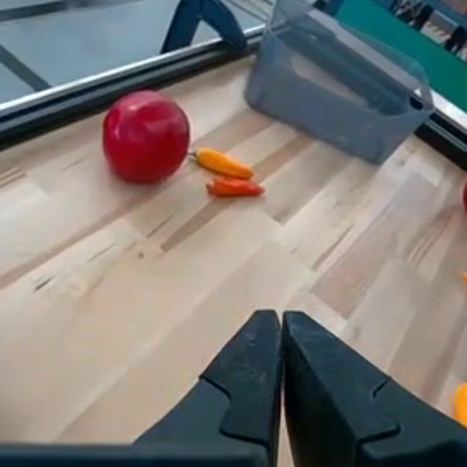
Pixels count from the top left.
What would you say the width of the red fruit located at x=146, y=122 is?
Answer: 0.06 m.
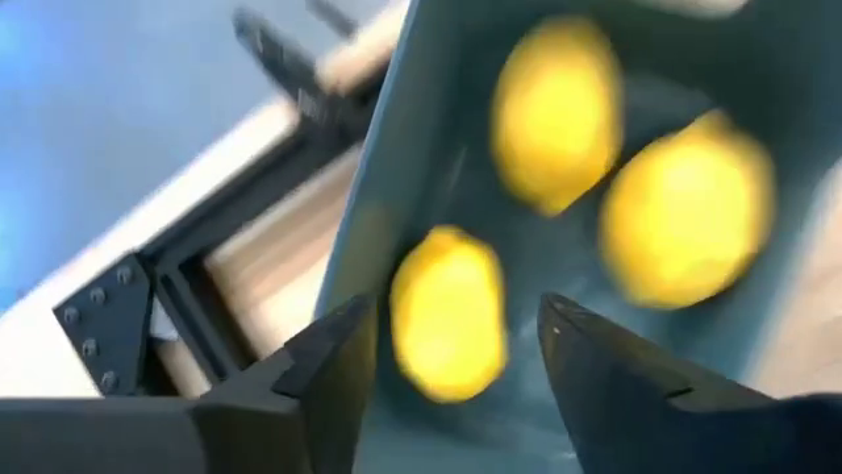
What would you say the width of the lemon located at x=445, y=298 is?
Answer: 0.04 m.
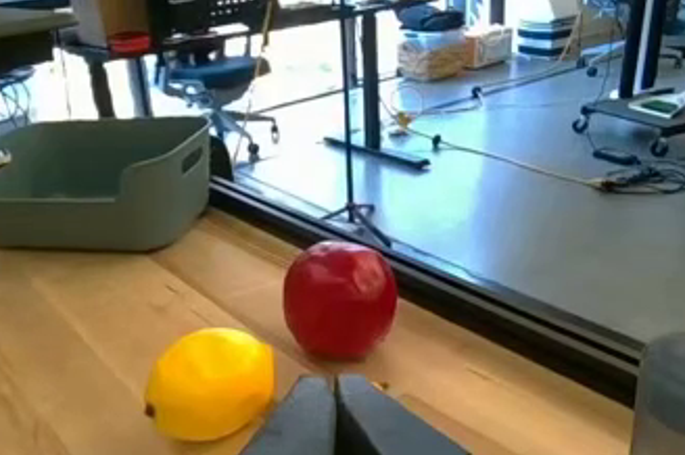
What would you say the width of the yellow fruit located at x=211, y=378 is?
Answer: 0.06 m.
